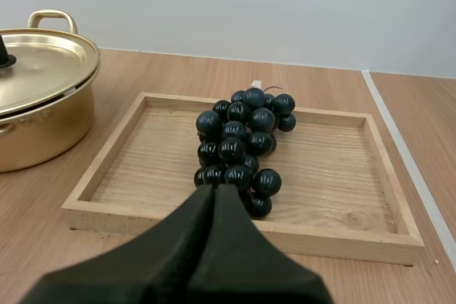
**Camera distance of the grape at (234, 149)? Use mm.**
233 millimeters.

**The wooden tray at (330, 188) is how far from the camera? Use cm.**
27.5 centimeters.

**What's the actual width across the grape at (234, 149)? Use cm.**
2.1 centimeters.

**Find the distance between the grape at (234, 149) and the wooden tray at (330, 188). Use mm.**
101 millimeters.

